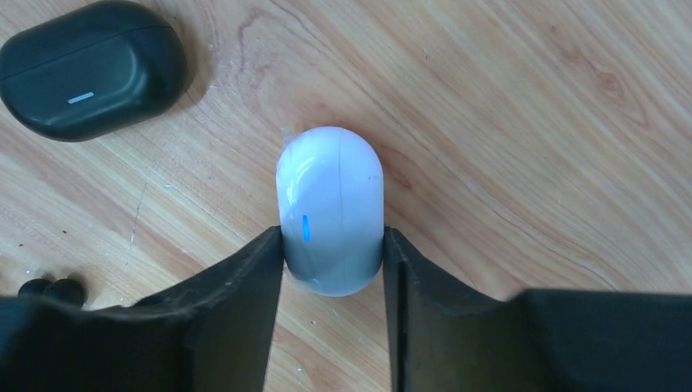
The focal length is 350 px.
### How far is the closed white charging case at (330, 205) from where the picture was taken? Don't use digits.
Twelve centimetres

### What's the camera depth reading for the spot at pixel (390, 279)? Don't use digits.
Eleven centimetres

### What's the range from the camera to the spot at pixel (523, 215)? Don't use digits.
Fifteen centimetres

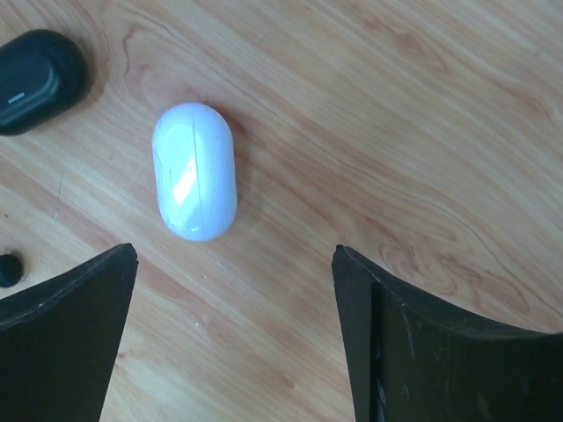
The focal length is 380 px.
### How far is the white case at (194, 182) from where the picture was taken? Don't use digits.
Seventeen centimetres

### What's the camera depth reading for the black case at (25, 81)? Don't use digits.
Seventeen centimetres

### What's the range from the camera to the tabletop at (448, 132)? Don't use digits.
Nineteen centimetres

